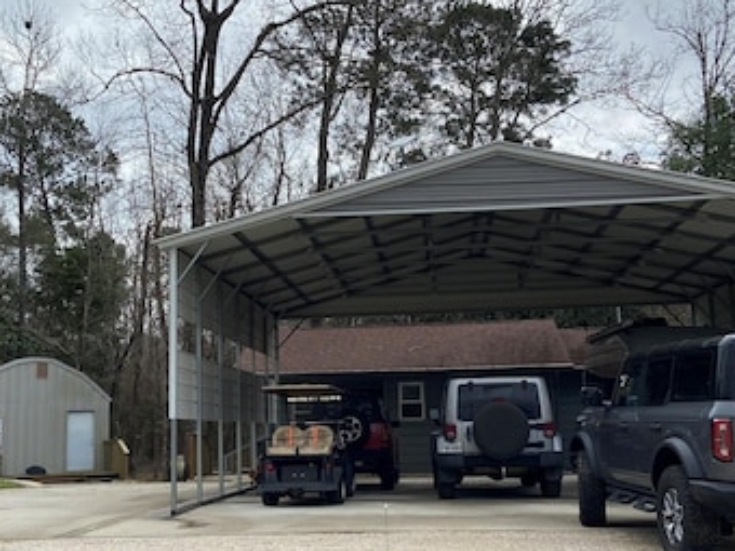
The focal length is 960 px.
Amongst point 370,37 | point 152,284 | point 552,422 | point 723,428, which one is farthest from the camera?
point 152,284

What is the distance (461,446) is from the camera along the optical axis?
48.9 feet

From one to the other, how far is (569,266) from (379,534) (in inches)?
426

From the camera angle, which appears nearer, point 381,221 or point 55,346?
point 381,221

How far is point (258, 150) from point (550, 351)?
12.5m

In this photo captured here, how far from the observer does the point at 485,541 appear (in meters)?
9.99

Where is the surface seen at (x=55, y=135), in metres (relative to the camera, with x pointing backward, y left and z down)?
(-35.11, 11.54, -5.19)

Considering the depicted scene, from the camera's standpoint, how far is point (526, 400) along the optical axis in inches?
595

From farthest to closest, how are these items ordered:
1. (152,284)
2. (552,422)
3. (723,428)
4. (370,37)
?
1. (152,284)
2. (370,37)
3. (552,422)
4. (723,428)

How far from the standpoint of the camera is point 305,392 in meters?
16.5

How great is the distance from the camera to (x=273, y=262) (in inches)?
667

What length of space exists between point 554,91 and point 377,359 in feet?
32.7

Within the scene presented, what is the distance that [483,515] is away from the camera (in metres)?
12.8

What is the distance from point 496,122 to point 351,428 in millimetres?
13857

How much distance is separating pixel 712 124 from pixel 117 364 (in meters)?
21.7

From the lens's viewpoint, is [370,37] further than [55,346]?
No

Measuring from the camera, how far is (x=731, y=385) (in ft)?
26.2

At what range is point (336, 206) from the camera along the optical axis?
1319 cm

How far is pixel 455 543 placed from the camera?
9.85 metres

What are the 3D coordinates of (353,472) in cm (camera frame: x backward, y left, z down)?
(-1720, 26, 354)

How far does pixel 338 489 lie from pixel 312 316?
819 cm

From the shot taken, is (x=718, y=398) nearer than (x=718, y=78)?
Yes

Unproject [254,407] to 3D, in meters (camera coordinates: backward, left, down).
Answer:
(-19.98, 2.39, 2.77)
